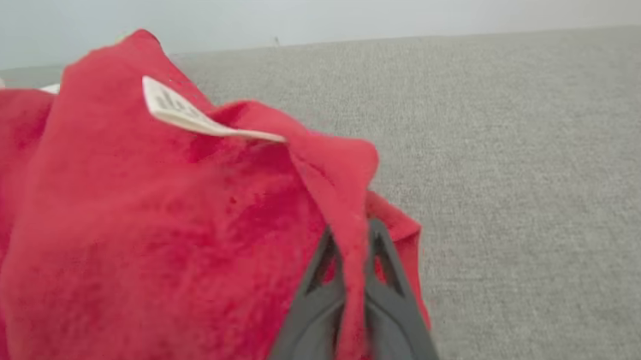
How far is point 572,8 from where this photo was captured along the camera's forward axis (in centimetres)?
54.0

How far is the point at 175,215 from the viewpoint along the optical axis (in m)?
0.11

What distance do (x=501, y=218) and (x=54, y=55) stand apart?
28.34 inches

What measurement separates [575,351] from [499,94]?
15.8 centimetres

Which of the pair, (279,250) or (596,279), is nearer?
(279,250)

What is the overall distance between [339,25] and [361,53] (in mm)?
306

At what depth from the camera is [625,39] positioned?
0.29 meters

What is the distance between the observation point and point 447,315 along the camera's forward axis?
0.468ft

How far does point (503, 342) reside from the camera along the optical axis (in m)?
0.13

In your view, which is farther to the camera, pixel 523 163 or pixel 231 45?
pixel 231 45

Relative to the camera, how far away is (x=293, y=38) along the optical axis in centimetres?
61.1

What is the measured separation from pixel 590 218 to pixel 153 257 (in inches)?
6.30

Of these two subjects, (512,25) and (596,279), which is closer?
(596,279)

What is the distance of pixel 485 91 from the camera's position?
0.24m

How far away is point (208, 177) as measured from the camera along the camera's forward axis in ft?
0.39

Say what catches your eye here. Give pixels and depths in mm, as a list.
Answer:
- garment [139,248]: 106 mm

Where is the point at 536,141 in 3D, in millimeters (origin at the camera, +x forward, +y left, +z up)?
(203, -108, 19)

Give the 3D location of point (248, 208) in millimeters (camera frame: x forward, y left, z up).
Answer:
(112, 19, -7)
